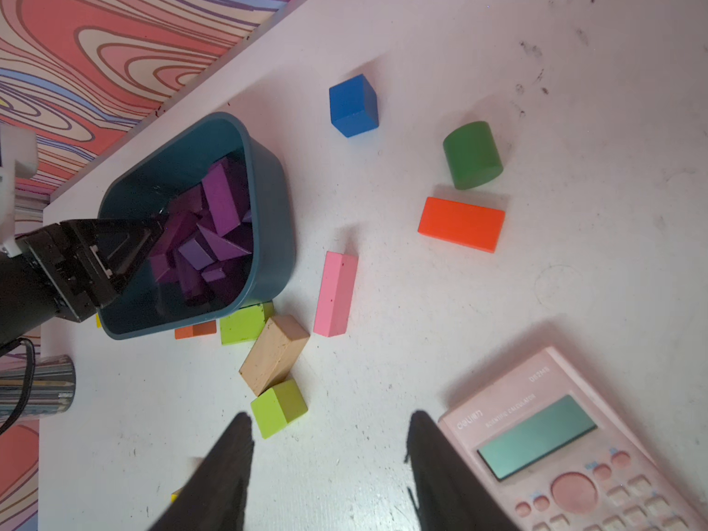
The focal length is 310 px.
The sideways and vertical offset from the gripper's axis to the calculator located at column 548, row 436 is 12.3 cm right and 7.7 cm down.
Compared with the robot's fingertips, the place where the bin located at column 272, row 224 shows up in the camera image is higher.
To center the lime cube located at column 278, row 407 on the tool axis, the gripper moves 4.2 cm left and 13.2 cm down.
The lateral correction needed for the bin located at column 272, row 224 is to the left.
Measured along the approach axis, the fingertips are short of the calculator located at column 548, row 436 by 5.2 cm.
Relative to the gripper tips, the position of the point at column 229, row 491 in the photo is lower.
